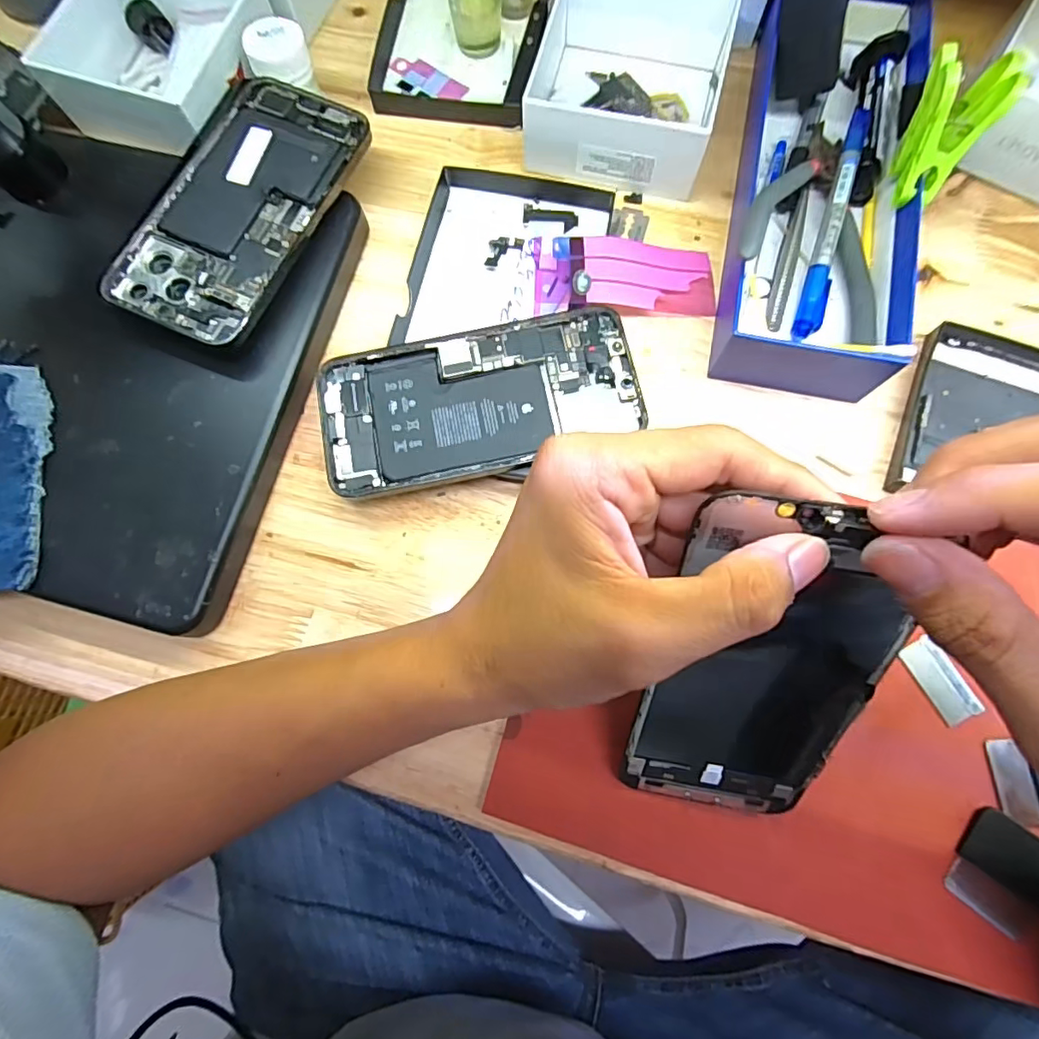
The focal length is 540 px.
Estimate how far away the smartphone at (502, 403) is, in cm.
27.6
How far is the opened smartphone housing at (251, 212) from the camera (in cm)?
28.9
